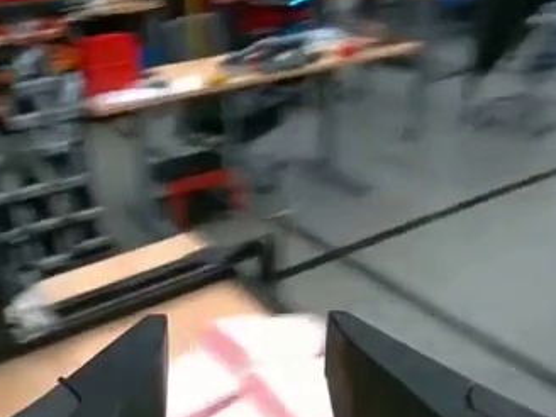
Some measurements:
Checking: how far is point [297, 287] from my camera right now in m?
2.39 m
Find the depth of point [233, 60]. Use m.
2.91 m
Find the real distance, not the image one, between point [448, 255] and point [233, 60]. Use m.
1.43 m
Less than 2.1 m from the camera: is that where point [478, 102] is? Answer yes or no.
No
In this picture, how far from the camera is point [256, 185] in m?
3.31 m
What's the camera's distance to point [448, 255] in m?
2.60 m
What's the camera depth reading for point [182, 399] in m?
0.54 m
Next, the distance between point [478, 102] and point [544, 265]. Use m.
2.14 m
